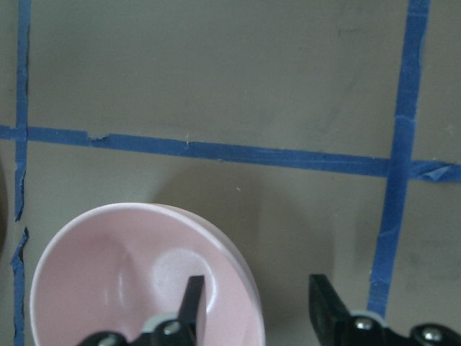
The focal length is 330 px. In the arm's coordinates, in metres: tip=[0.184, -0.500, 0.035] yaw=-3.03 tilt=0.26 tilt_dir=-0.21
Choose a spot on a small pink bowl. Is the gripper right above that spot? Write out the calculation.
Small pink bowl: pixel (116, 269)
Where the gripper would land: (256, 294)
Error right in the picture ≈ -0.094 m
Error up in the picture ≈ -0.002 m
Picture right, in the arm's axes = (cos(yaw), sin(yaw)) = (cos(-3.03), sin(-3.03)) = (-0.994, -0.111)
Picture up, in the arm's axes = (-sin(yaw), cos(yaw)) = (0.111, -0.994)
Move = error right × picture right + error up × picture up = -0.094 × (-0.994, -0.111) + (-0.002) × (0.111, -0.994) = (0.093, 0.012) m
Goal = tip + move = (0.184, -0.500) + (0.093, 0.012) = (0.277, -0.488) m
Length of the move = √(0.093² + 0.012²) = 0.094 m
Lined up (within 0.02 m)? 0.094 ≥ 0.02, so no
